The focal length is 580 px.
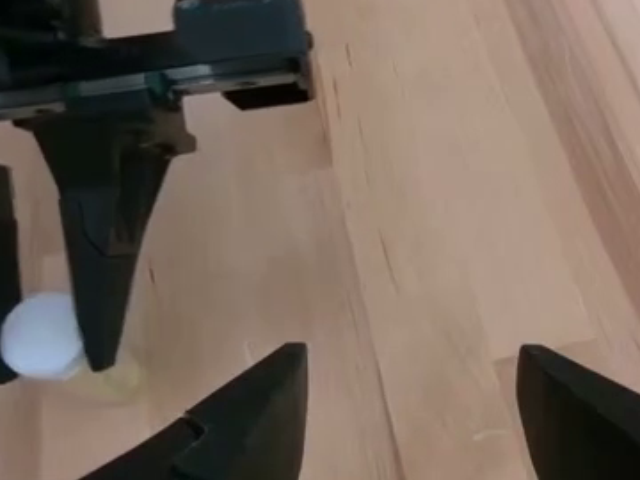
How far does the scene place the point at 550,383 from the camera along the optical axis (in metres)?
0.09

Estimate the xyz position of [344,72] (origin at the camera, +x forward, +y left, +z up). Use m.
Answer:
(0.298, -0.013, 0.086)

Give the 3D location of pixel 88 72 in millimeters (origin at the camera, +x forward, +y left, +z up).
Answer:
(171, 66, 48)

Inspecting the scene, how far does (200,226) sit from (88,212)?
9.3cm

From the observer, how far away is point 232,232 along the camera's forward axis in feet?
0.86

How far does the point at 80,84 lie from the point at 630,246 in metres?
0.23

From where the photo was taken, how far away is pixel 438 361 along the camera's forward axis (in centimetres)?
23.2

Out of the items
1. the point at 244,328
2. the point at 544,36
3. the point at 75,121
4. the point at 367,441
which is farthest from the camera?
the point at 544,36

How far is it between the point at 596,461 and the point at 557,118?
0.24 metres

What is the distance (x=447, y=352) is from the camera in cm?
23.4

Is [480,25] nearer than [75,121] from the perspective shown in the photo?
No

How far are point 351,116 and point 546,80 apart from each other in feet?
0.34

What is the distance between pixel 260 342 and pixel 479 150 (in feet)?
0.45

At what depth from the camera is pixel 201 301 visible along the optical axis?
24.8cm

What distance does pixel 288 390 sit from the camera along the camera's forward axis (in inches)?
3.35

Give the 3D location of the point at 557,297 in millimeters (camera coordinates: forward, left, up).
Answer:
(242, -104, -25)

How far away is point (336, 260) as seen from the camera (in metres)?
0.25

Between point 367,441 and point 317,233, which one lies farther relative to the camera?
point 317,233

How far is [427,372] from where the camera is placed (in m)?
0.23

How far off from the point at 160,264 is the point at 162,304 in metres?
0.02

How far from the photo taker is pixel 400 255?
25.3 cm

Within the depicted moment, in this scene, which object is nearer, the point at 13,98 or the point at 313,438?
the point at 13,98

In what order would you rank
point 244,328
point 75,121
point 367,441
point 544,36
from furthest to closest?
point 544,36, point 244,328, point 367,441, point 75,121
